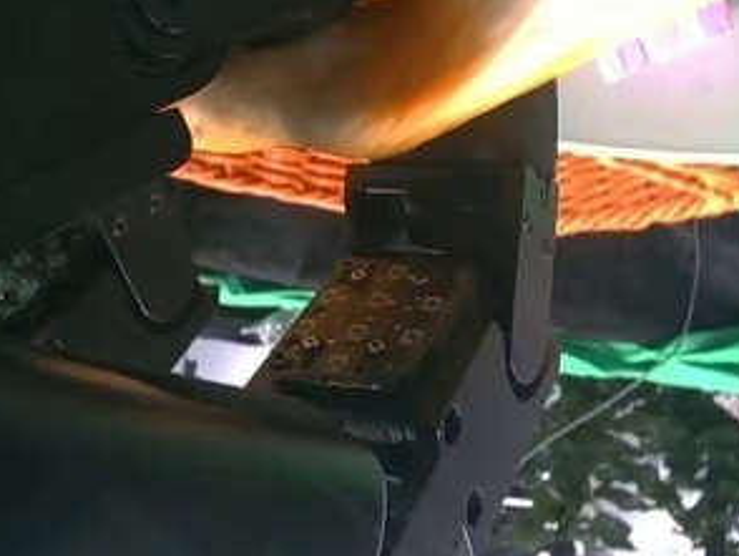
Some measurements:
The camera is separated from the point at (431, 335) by 4 in.
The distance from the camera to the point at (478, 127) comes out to 5 in.
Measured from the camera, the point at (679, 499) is 179 in away.
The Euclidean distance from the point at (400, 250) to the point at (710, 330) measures 39 in.
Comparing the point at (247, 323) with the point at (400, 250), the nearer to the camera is the point at (400, 250).
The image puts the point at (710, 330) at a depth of 41 in.
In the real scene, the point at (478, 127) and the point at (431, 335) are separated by 1 in, point to point.
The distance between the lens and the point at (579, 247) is 40 in.
